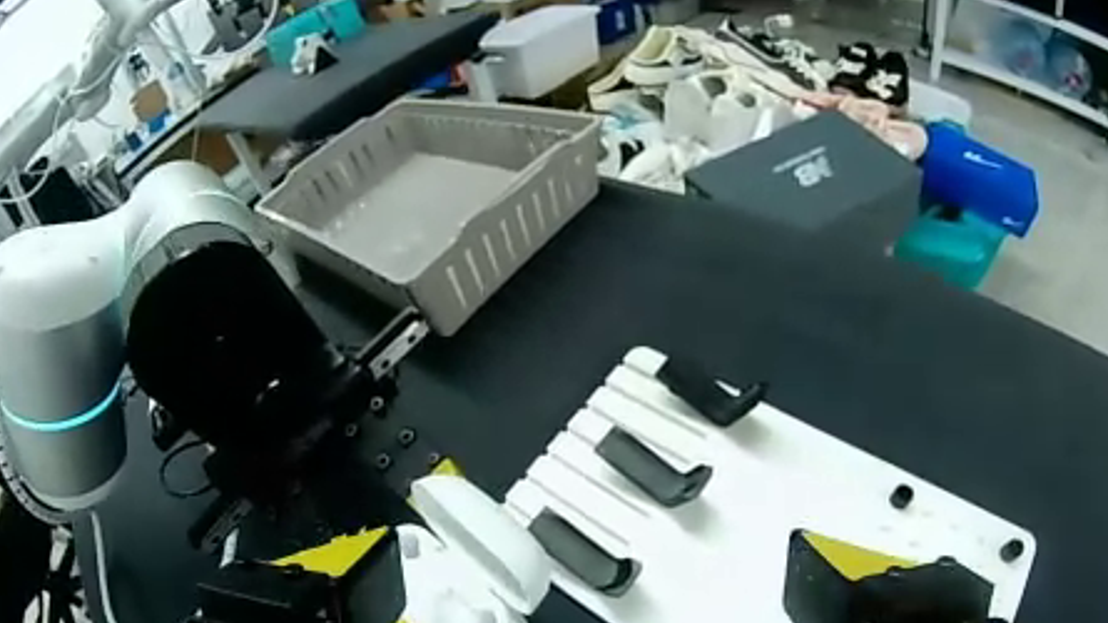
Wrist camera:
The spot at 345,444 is 15 centimetres above the work surface.
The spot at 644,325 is 0 centimetres above the work surface.
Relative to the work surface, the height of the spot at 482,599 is 16 centimetres.
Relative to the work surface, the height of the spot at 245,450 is 16 centimetres.
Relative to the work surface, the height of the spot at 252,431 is 16 centimetres.
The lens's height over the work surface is 29 centimetres.
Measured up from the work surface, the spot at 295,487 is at 15 centimetres.
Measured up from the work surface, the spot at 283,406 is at 16 centimetres.
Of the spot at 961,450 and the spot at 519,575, the spot at 961,450 is lower.
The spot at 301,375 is 17 centimetres above the work surface.
